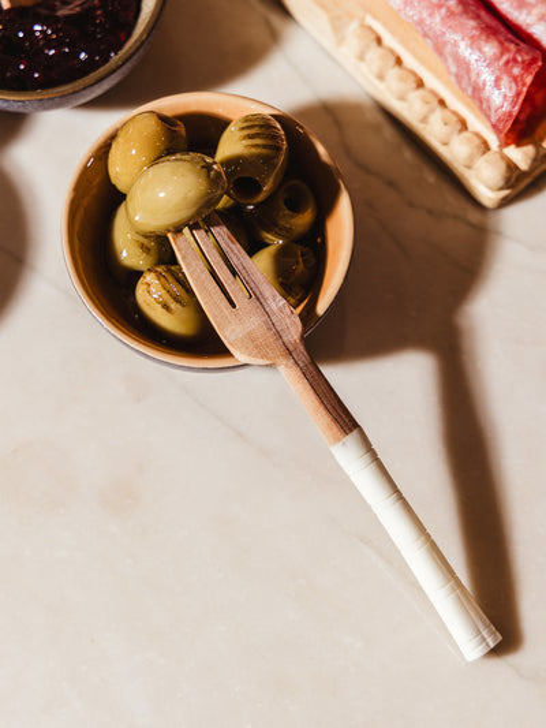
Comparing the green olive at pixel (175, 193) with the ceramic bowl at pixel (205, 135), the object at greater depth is the ceramic bowl.
